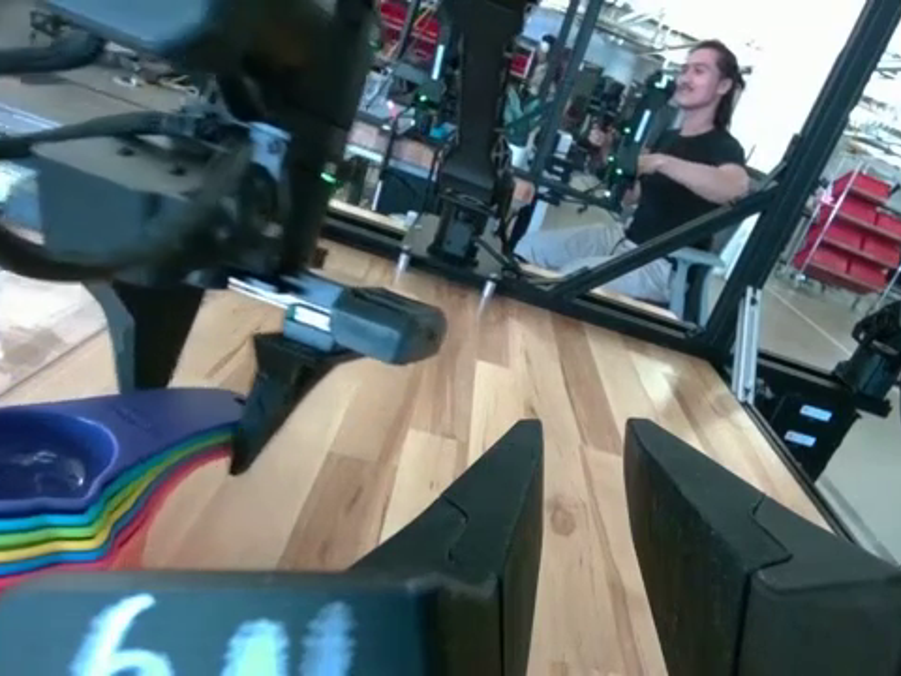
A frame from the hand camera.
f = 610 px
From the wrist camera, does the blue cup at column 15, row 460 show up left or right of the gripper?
left

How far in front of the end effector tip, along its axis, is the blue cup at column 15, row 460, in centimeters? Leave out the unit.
8.3

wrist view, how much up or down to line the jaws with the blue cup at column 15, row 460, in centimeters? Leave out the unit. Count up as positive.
-5.3

